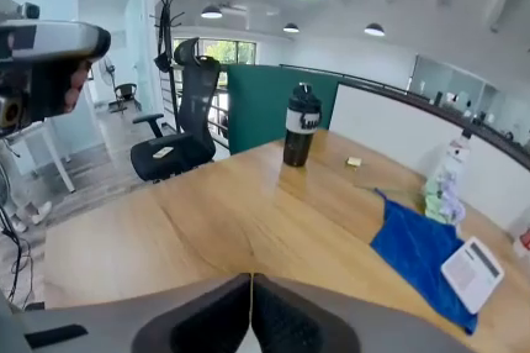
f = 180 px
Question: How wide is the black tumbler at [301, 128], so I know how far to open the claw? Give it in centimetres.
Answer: About 7.9cm.

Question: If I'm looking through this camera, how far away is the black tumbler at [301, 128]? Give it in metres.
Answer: It's about 0.434m away.

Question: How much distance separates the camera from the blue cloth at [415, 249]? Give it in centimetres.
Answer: The depth is 27.3cm.

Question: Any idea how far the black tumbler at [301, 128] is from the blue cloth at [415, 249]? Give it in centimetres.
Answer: About 36.1cm.

